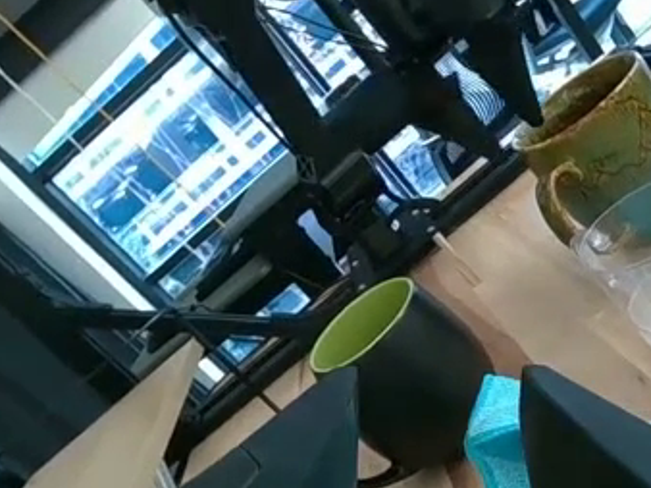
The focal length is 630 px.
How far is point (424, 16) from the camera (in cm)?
37.0
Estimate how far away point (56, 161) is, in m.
3.50
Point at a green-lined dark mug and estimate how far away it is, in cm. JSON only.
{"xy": [395, 334], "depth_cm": 36.6}
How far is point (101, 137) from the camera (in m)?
3.48
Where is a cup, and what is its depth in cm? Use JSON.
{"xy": [609, 141], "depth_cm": 40.4}
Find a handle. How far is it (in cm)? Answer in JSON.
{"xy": [553, 199], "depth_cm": 40.8}
